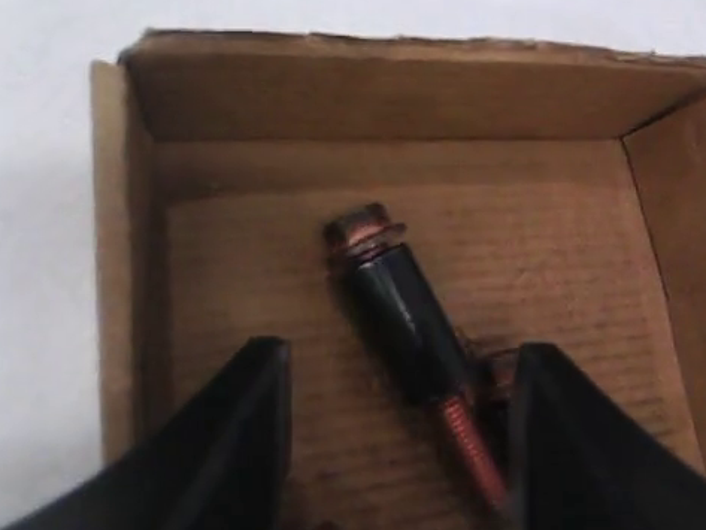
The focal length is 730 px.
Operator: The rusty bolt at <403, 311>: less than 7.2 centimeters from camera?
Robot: No
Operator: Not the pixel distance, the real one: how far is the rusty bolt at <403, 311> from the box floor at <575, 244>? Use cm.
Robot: 6.0 centimeters
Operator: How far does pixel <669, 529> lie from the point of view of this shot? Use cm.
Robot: 7.0 centimeters
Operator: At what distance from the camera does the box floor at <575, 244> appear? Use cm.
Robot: 19.5 centimeters
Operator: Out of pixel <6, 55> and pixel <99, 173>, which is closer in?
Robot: Pixel <99, 173>
